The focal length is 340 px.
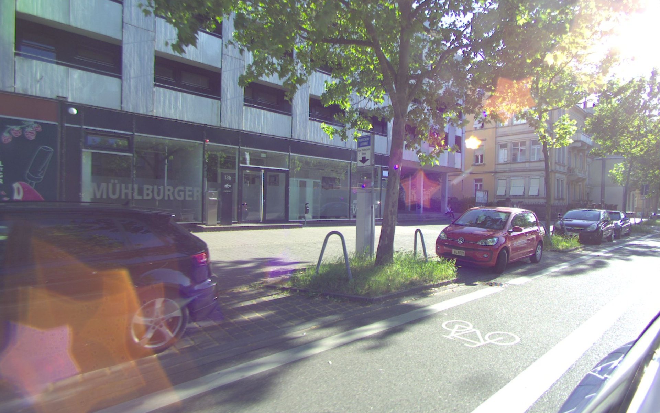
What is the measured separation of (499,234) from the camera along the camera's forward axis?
7.92m

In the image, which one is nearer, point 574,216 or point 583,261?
point 583,261

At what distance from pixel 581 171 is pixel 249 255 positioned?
48.4 m

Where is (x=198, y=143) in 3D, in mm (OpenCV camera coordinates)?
(-5039, -2259, 13537)

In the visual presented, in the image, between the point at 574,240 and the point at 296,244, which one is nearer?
the point at 296,244

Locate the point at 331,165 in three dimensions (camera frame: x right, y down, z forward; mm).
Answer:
(337, -2207, 20986)

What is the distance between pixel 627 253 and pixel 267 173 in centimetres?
1328

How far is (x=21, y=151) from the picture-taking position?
982cm

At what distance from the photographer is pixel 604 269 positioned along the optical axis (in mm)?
8317

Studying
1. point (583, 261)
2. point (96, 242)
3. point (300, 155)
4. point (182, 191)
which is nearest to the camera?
point (96, 242)

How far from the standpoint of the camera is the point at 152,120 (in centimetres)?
1197

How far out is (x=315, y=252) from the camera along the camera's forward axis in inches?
361

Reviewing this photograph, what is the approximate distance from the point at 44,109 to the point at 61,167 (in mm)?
1677

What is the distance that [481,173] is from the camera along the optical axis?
41649 mm

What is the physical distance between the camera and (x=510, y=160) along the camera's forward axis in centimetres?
3930

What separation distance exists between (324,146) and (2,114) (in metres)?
11.7

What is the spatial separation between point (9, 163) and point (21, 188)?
2.30 feet

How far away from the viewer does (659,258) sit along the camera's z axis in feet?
33.3

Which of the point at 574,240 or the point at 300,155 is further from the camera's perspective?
the point at 300,155

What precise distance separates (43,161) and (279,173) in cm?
874

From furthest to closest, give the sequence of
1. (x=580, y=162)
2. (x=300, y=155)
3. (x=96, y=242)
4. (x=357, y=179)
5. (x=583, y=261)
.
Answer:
(x=580, y=162)
(x=357, y=179)
(x=300, y=155)
(x=583, y=261)
(x=96, y=242)

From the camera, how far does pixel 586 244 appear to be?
13.0 meters

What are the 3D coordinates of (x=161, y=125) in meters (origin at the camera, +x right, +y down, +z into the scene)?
(-5.87, -2.66, 12.23)
